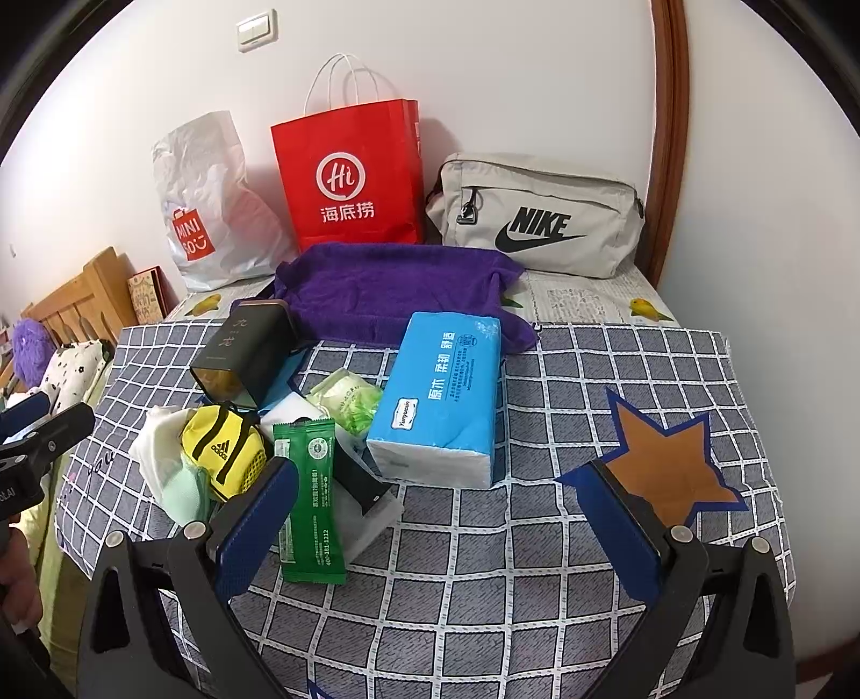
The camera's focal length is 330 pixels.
Estimate the blue tissue pack at pixel 431,433's real width, not how big it looks in the image. Use centimetres. Just the number.
8.5

Which is the closer of the two, the blue tissue pack at pixel 431,433 or the white Miniso plastic bag at pixel 225,236?
blue tissue pack

Depth of the grey Nike pouch at pixel 551,216 from the viewer in centimetres? Just the number.
44.7

Find the real distance, not the image one, between the blue tissue pack at pixel 431,433 and the grey Nike pouch at pixel 551,216. Use centimetres. Just the number.
39.5

